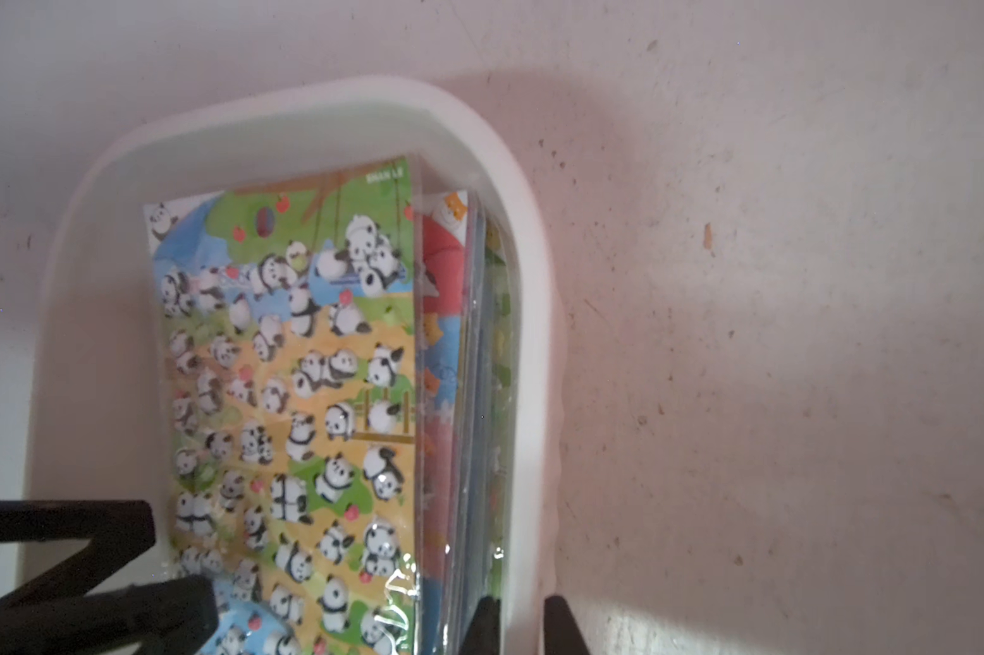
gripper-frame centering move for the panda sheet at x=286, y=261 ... left 7.3 cm / up 6.0 cm
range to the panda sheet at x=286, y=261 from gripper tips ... 11.6 cm
